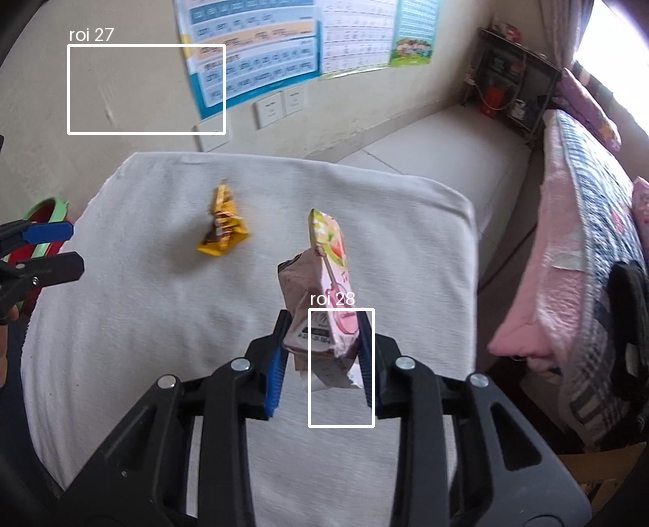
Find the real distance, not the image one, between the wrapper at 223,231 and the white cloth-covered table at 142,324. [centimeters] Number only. 12.1
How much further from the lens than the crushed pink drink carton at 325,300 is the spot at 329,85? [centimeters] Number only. 57.9
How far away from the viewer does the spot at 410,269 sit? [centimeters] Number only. 21.7
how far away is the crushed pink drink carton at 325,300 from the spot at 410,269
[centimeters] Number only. 14.0
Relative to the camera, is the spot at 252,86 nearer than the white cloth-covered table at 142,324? no
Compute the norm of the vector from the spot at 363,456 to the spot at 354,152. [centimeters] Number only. 107.8
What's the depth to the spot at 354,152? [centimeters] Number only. 102.8
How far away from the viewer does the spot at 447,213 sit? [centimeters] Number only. 25.1
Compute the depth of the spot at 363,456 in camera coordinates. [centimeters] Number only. 13.5
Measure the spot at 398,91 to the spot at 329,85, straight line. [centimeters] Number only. 47.3
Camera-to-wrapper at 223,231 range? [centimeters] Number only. 20.0
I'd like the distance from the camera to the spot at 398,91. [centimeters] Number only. 94.5
